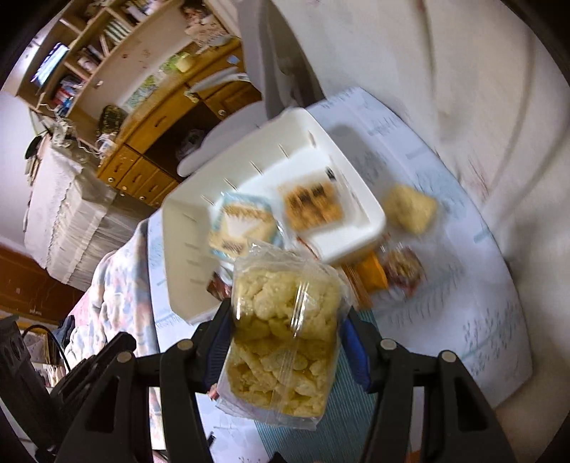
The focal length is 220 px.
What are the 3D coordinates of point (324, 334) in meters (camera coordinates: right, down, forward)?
(0.018, 0.041, 0.095)

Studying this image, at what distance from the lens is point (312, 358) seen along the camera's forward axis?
96mm

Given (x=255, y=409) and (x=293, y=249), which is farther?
(x=293, y=249)

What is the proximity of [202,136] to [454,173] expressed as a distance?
1559mm

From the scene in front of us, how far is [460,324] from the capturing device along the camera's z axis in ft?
0.66

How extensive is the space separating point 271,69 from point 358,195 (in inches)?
14.56

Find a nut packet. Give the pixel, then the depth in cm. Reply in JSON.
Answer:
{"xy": [404, 271], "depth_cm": 23.0}

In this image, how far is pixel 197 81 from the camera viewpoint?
78.0 centimetres

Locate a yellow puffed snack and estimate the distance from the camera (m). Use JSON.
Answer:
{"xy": [410, 208], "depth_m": 0.248}

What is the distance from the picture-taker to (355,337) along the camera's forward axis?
0.274ft

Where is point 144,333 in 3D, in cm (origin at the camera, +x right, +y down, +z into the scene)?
(-47.1, 29.4, 57.3)

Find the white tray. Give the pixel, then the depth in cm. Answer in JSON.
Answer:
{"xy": [182, 256], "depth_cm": 35.7}

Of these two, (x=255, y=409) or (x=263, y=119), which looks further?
(x=263, y=119)

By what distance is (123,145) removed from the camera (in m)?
0.90

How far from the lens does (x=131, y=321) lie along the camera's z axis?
24.84 inches

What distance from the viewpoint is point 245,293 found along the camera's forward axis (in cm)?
10.1

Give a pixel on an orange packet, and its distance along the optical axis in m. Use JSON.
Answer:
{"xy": [372, 274], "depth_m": 0.253}

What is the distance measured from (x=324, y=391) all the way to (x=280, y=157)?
1.218 feet

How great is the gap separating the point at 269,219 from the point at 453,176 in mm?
304

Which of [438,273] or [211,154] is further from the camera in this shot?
[211,154]

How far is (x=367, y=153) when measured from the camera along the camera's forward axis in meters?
0.32
